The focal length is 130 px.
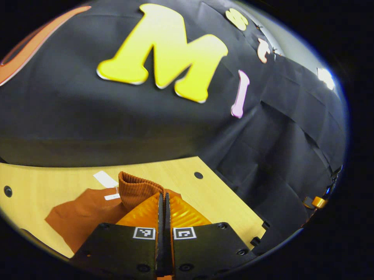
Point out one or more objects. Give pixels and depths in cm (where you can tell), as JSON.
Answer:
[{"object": "white collar label", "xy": [105, 179], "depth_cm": 29.7}, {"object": "table", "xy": [35, 183]}]

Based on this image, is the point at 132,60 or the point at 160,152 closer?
the point at 132,60

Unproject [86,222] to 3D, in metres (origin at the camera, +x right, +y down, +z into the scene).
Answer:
(-0.220, 0.224, 0.153)

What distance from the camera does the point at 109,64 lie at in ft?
0.533

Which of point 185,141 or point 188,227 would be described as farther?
point 185,141

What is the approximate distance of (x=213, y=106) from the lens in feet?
1.444

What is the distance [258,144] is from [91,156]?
95.5cm

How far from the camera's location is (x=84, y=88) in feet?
0.514

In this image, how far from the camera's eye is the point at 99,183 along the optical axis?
0.906 feet

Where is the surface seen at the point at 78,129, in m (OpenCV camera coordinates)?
(-0.231, -0.028, 0.191)

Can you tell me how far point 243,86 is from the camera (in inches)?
19.91

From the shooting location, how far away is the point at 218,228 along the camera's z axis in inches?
2.34

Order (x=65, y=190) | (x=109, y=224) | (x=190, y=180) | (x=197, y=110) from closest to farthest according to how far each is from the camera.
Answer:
1. (x=109, y=224)
2. (x=65, y=190)
3. (x=197, y=110)
4. (x=190, y=180)

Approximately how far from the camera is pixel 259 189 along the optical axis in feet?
2.551

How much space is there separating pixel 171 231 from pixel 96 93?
0.878 feet

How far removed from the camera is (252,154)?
0.834 metres

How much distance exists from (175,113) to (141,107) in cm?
10.7

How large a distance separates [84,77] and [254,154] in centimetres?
100.1
